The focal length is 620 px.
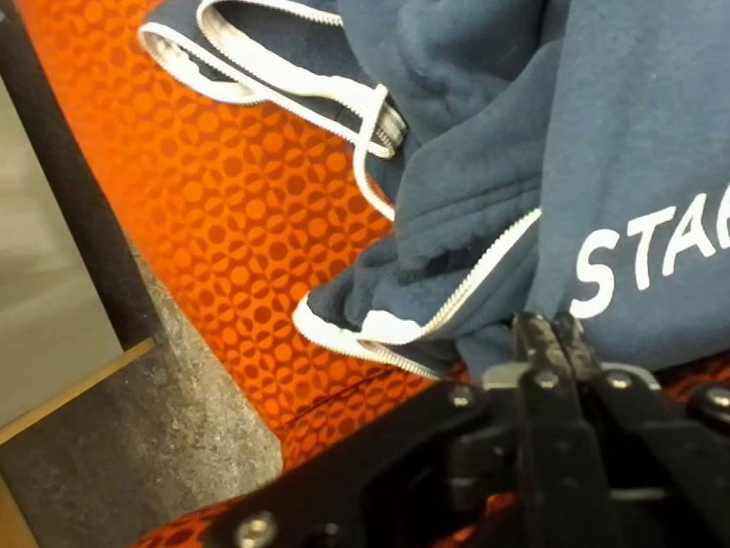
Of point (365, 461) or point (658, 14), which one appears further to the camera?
point (658, 14)

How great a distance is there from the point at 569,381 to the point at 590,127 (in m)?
0.076

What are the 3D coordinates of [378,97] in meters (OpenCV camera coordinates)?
(0.007, -0.086, 0.301)

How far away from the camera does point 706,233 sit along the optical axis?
171mm

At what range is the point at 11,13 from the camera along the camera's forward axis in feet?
3.305

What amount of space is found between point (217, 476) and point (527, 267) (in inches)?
44.79

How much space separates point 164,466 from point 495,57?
3.895 ft

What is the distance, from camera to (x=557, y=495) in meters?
0.084

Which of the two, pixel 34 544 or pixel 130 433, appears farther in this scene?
pixel 34 544

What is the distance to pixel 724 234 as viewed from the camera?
0.172m

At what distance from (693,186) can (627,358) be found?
53 millimetres

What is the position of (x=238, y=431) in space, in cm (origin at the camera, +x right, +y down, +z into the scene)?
(-22.7, 28.6, 115.0)

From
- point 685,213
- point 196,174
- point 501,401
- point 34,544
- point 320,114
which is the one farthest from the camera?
point 34,544

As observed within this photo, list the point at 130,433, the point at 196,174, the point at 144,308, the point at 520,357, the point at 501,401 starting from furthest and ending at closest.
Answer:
the point at 130,433
the point at 144,308
the point at 196,174
the point at 520,357
the point at 501,401

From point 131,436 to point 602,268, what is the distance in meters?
1.214

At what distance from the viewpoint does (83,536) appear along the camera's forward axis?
1.346 meters

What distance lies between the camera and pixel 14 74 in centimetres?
103.8

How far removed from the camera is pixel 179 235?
0.416m

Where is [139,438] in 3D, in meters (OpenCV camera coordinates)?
(-0.423, 0.312, 1.223)

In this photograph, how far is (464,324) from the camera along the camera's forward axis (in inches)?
7.61

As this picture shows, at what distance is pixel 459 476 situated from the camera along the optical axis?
0.121m

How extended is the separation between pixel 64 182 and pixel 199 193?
0.778 meters

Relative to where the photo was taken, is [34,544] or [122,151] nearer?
[122,151]
